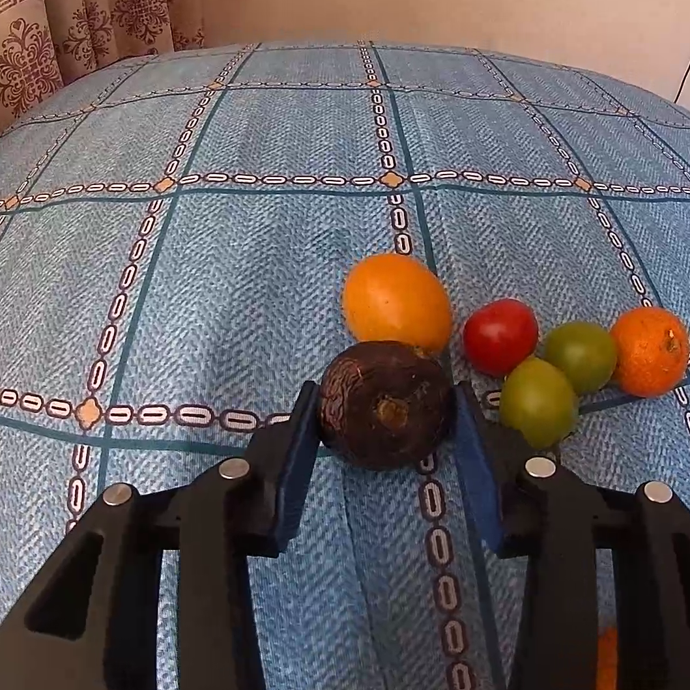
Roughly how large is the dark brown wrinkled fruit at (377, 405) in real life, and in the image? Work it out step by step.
Real size: about 3.7 cm
Edges: (319, 405), (451, 405)
Size in pixels = 451 - 319 = 132 px
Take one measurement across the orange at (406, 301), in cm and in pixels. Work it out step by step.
Real size: about 3.7 cm
Edges: (343, 290), (450, 310)
Size in pixels = sqrt((450 - 343)^2 + (310 - 290)^2) = 109 px
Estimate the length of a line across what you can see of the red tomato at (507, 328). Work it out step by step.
Real size: about 2.9 cm
Edges: (470, 361), (530, 308)
Size in pixels = sqrt((530 - 470)^2 + (361 - 308)^2) = 80 px
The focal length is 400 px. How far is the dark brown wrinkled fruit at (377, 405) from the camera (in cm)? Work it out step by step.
Depth = focal length * real size / size in pixels = 400 * 3.7 / 132 = 11.2 cm
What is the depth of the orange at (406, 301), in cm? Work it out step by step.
Depth = focal length * real size / size in pixels = 400 * 3.7 / 109 = 13.6 cm
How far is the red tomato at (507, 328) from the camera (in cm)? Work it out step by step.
Depth = focal length * real size / size in pixels = 400 * 2.9 / 80 = 14.5 cm
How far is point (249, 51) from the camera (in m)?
0.356
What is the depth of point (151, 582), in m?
0.055
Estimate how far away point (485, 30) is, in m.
0.903
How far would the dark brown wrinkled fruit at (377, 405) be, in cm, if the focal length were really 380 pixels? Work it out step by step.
Depth = focal length * real size / size in pixels = 380 * 3.7 / 132 = 10.7 cm
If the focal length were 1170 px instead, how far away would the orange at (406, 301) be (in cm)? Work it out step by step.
Depth = focal length * real size / size in pixels = 1170 * 3.7 / 109 = 39.7 cm
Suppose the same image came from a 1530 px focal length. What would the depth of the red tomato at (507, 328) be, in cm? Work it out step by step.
Depth = focal length * real size / size in pixels = 1530 * 2.9 / 80 = 55.5 cm
